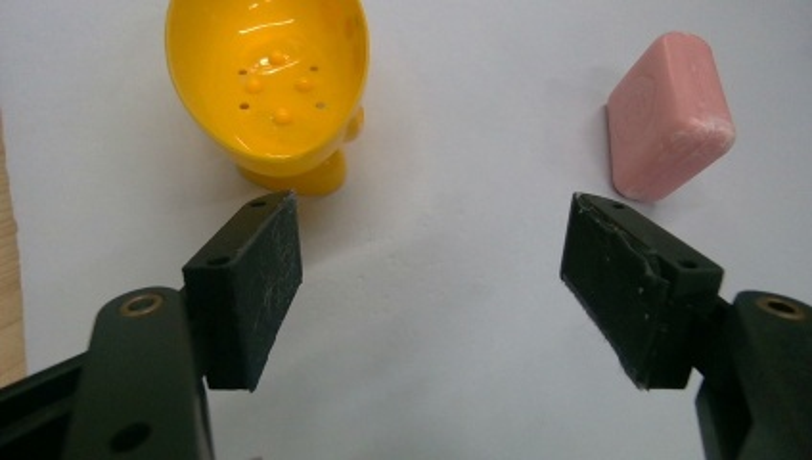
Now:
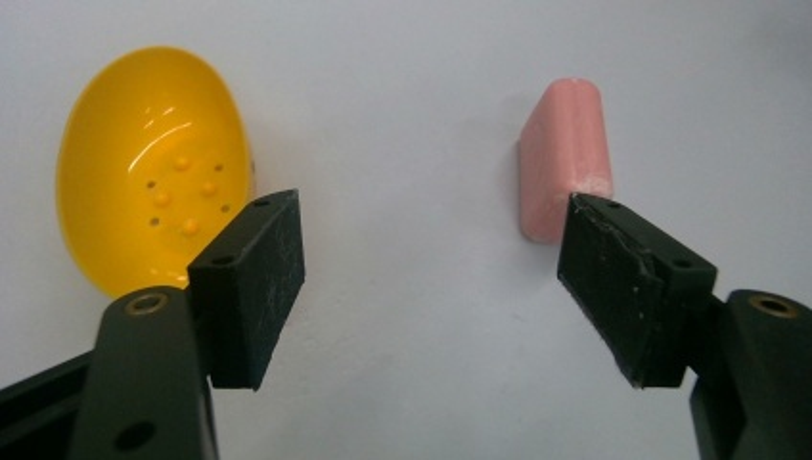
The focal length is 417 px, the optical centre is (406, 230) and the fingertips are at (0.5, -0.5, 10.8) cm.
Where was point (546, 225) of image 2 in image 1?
[650, 173]
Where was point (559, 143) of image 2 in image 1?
[674, 86]
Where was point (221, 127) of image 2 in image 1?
[321, 31]
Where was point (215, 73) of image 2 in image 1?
out of view
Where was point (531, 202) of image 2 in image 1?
[629, 152]
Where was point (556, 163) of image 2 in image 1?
[672, 103]
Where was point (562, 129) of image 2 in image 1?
[676, 74]
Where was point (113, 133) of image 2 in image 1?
[216, 7]
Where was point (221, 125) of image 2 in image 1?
[321, 29]
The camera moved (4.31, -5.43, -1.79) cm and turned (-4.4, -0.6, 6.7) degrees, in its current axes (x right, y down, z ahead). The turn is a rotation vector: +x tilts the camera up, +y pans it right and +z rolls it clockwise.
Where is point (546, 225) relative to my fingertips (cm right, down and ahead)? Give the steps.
Same point in image 1: (650, 173)
Lens distortion: small
With the camera's turn undone = (650, 173) rotated by (4.4, 0.6, -6.7) degrees = (650, 110)
Disparity in y = 110 − 225 = -115 px
Pixels from centre = 110 − 230 = -120 px
Depth = (focal length × move down − pixels from centre × move ahead) ÷ disparity = (417 × (-5.43) − (-120) × (-1.79)) ÷ (-115) = (-2264.31 − 214.8) ÷ (-115) = -2479.11 ÷ (-115) = 21.6 cm
Right of the camera = (x − centre x) × depth ÷ focal length = (546 − 406) × 21.6 ÷ 417 = 7.3 cm
Down from the camera = (y − centre y) × depth ÷ focal length = (225 − 230) × 21.6 ÷ 417 = -0.3 cm
Offset = (right, down, depth) − fingertips = (7.3, -0.3, 21.6) − (0.5, -0.5, 10.8) = (6.8, 0.2, 10.8) cm
Between the fingers? no
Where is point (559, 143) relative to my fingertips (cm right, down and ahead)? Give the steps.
Same point in image 1: (674, 86)
Lens distortion: small
With the camera's turn undone = (674, 86) rotated by (4.4, 0.6, -6.7) degrees = (668, 16)
Disparity in y = 16 − 143 = -127 px
Pixels from centre = 16 − 230 = -214 px
Depth = (focal length × move down − pixels from centre × move ahead) ÷ disparity = (417 × (-5.43) − (-214) × (-1.79)) ÷ (-127) = (-2264.31 − 383.06) ÷ (-127) = -2647.37 ÷ (-127) = 20.8 cm
Right of the camera = (x − centre x) × depth ÷ focal length = (559 − 406) × 20.8 ÷ 417 = 7.6 cm
Down from the camera = (y − centre y) × depth ÷ focal length = (143 − 230) × 20.8 ÷ 417 = -4.3 cm
Offset = (right, down, depth) − fingertips = (7.6, -4.3, 20.8) − (0.5, -0.5, 10.8) = (7.1, -3.8, 10.0) cm
Between the fingers? no
